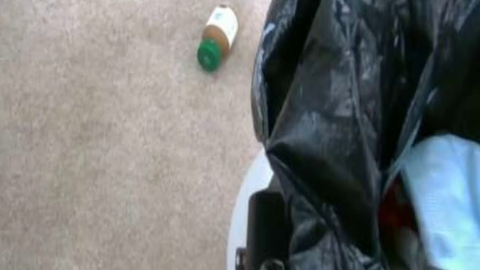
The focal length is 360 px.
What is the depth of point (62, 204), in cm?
45.9
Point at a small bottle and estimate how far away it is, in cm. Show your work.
Pixel: (217, 37)
Opposite edges: (209, 18), (237, 31)
Span in pixels = √((237 - 209)² + (31 - 18)²) = 31 px
Physical span ≈ 5.1 cm
Distance from the camera = focal length · physical span / span in pixels = 360 · 5.1 / 31 = 59.2 cm
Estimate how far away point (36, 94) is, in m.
0.506
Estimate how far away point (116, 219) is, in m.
0.477
